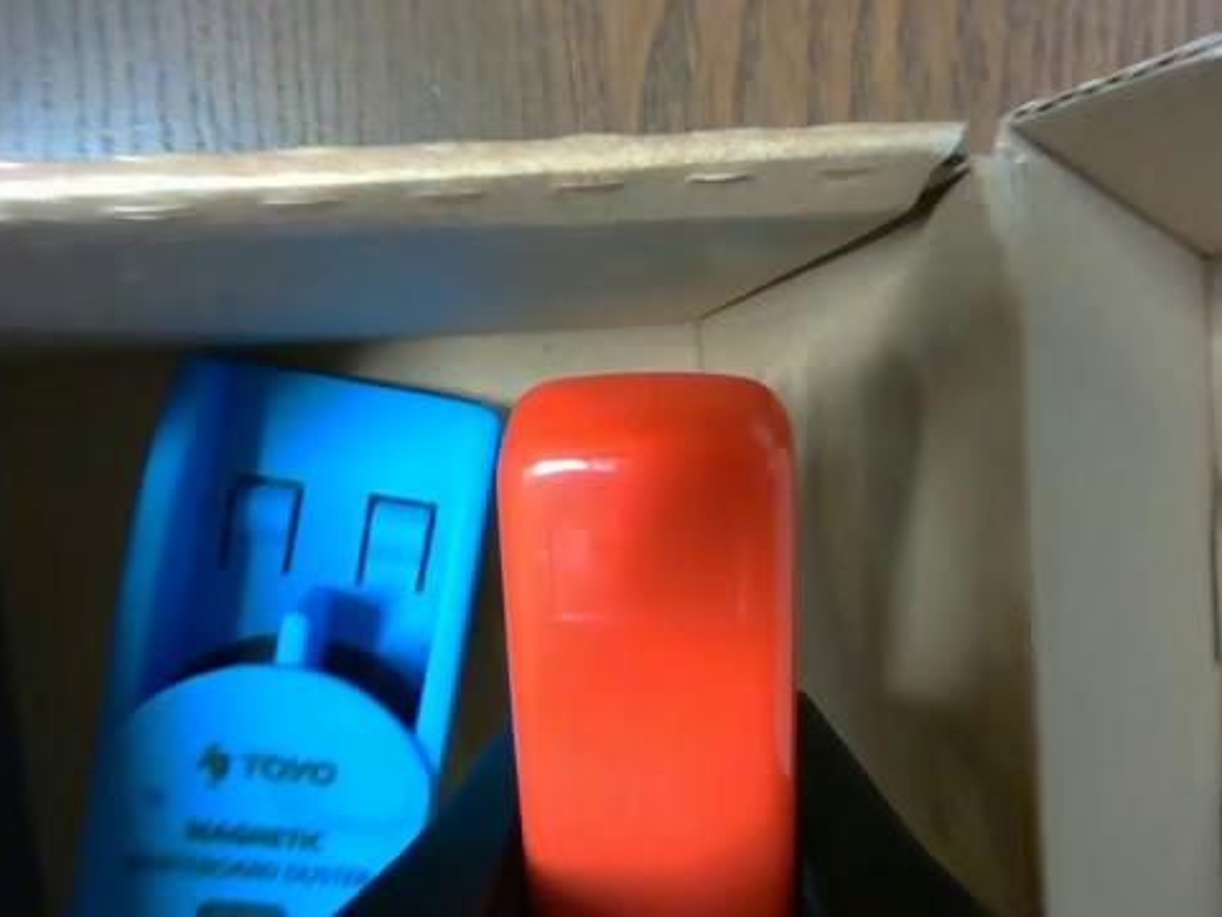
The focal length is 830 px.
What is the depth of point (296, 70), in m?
0.148
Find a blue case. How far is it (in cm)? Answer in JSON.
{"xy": [309, 526], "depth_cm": 13.8}
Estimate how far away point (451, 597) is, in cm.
13.9
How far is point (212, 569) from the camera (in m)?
0.136
